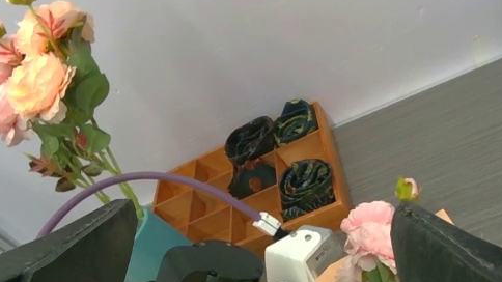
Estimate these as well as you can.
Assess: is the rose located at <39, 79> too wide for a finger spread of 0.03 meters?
Yep
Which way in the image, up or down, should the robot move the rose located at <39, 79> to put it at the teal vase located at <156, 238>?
Down
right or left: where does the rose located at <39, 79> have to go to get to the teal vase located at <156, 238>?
Right
